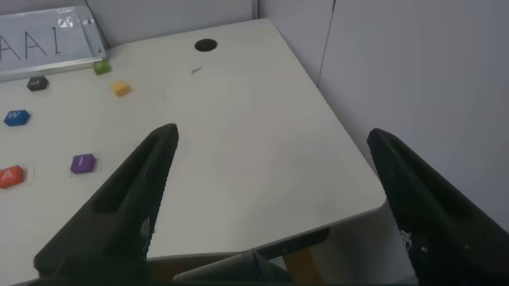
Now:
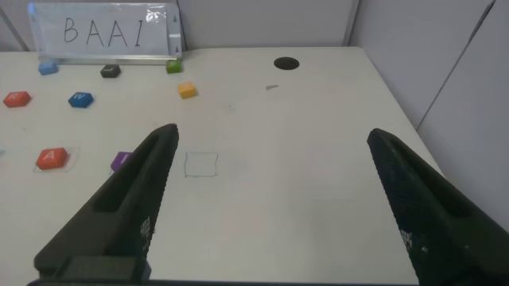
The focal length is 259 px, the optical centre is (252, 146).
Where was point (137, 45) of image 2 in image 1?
[57, 53]
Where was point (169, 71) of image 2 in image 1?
[97, 73]
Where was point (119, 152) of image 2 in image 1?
[74, 156]
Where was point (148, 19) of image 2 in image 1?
[61, 25]
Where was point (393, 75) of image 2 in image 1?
[294, 41]
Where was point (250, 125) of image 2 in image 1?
[184, 108]
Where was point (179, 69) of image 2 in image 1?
[107, 69]
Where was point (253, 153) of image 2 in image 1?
[191, 131]
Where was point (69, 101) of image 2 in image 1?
[5, 121]
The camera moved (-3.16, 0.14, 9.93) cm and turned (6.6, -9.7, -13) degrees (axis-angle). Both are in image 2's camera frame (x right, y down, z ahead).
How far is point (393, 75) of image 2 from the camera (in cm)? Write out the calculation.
Match in image 1: (294, 41)
Lens distortion: small
With the camera's turn undone = (294, 41) rotated by (-6.6, 9.7, 13) degrees = (358, 87)
Parallax in x = 358 - 393 = -35 px
Pixels from centre = 358 - 252 = 106 px
Depth = (focal length · move right - pixels from centre · move ahead) / parallax = (259 · (-3.16) - 106 · 9.93) / (-35) = (-818.44 - 1052.58) / (-35) = -1871.02 / (-35) = 53.5 cm
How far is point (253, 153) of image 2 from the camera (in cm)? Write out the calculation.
Match in image 1: (191, 131)
Lens distortion: small
With the camera's turn undone = (191, 131) rotated by (-6.6, 9.7, 13) degrees = (237, 153)
Parallax in x = 237 - 253 = -16 px
Pixels from centre = 237 - 252 = -15 px
Depth = (focal length · move right - pixels from centre · move ahead) / parallax = (259 · (-3.16) - (-15) · 9.93) / (-16) = (-818.44 - (-148.95)) / (-16) = -669.49 / (-16) = 41.8 cm
